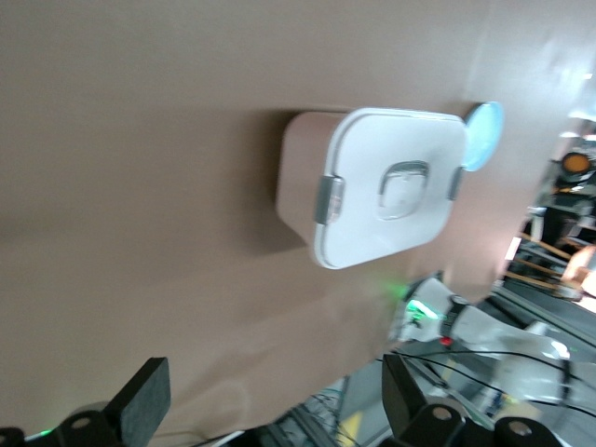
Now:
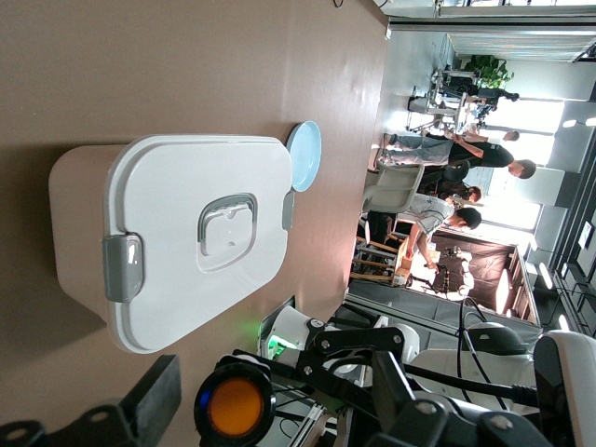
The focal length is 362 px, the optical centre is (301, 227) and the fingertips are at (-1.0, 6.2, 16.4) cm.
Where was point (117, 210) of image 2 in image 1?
[333, 159]
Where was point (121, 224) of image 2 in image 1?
[333, 170]
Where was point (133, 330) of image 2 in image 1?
[326, 246]
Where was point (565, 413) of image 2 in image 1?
out of view
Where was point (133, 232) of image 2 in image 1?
[340, 176]
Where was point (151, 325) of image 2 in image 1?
[337, 247]
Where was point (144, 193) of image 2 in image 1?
[353, 149]
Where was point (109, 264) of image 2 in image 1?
[320, 195]
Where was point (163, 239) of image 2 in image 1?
[357, 186]
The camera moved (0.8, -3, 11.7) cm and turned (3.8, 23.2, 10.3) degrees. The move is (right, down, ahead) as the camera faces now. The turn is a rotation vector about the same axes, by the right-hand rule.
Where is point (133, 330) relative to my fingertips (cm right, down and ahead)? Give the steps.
Match in image 1: (326, 246)
Lens distortion: small
Corrected for the turn = (326, 246) rotated by (-3.8, -23.2, -10.3) degrees = (181, 281)
Shift in y = 281 - 330 = -49 px
Pixels from centre = 281 - 227 = 54 px
Depth = (focal length × move down - pixels from centre × move ahead) / shift = (362 × (-3) - 54 × 11.7) / (-49) = (-1086 - 631.8) / (-49) = -1717.8 / (-49) = 35.1 cm
Right of the camera = (x - centre x) × depth / focal length = (133 - 301) × 35.1 / 362 = -16.3 cm
Down from the camera = (y - centre y) × depth / focal length = (330 - 227) × 35.1 / 362 = 10.0 cm
From the fingertips = (right, down, depth) - fingertips = (-16.3, 10.0, 35.1) - (-1.0, 6.2, 16.4) = (-15.3, 3.8, 18.7) cm
Between the fingers? no
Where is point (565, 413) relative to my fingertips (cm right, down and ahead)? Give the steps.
Match in image 1: out of view, so can't triangulate
Depth by eye ≈ 22.9 cm
Right of the camera ≈ 16.9 cm
Down from the camera ≈ 11.9 cm
From the fingertips = (right, down, depth) - fingertips = (16.9, 11.9, 22.9) - (-1.0, 6.2, 16.4) = (17.9, 5.7, 6.5) cm
Between the fingers? no
